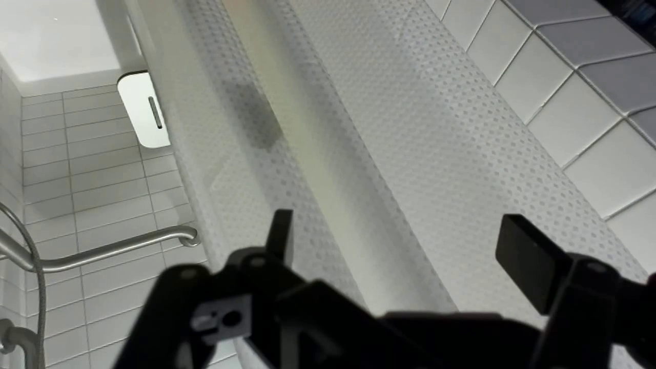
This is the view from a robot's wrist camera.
From this vantage point, how far off is the point at 93,86? 1.420 meters.
From this vantage point, how far off is the point at 87,31? 1.269 meters.
From this vantage point, how far off is the point at 463,210? 0.336 meters.
From this vantage point, how far off is the point at 152,125? 1.227 meters.
